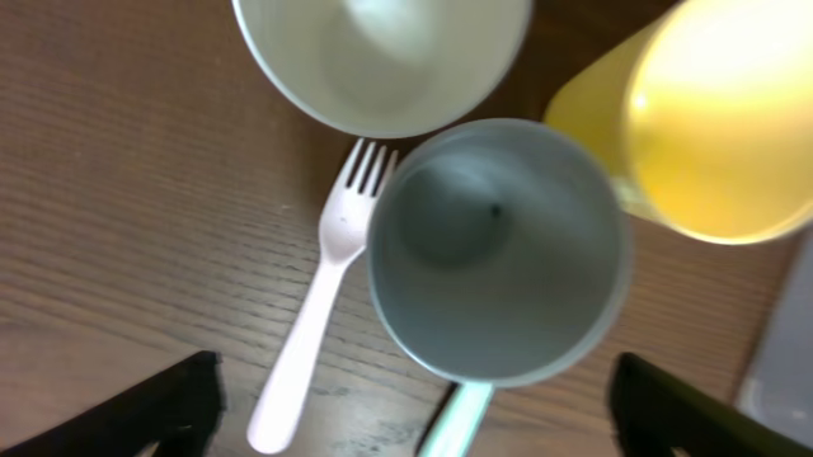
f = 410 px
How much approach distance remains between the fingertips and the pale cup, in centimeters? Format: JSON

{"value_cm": 10.3}

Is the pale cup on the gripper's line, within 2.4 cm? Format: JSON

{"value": false}

